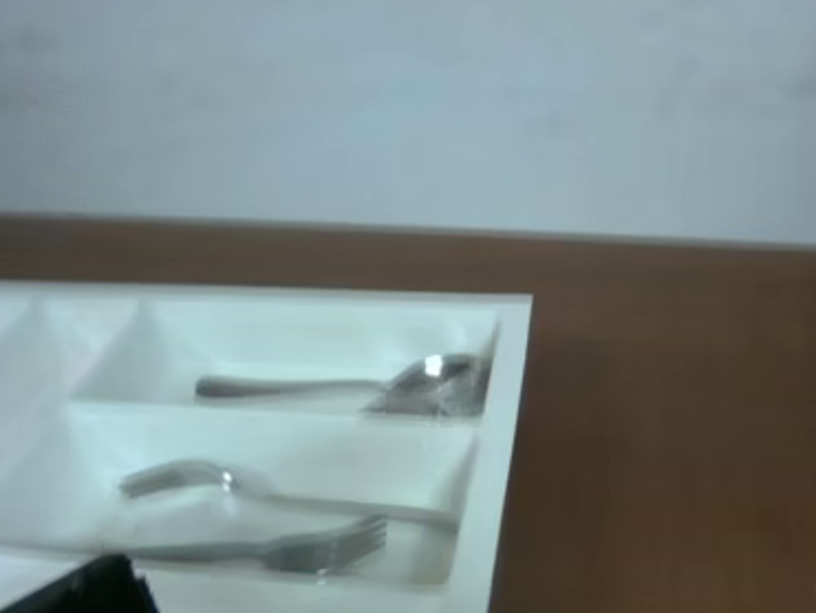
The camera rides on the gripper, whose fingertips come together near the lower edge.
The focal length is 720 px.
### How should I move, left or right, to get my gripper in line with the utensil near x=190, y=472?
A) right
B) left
B) left

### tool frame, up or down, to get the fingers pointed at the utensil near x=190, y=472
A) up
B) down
B) down

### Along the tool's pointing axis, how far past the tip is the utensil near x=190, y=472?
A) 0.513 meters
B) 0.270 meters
B) 0.270 meters

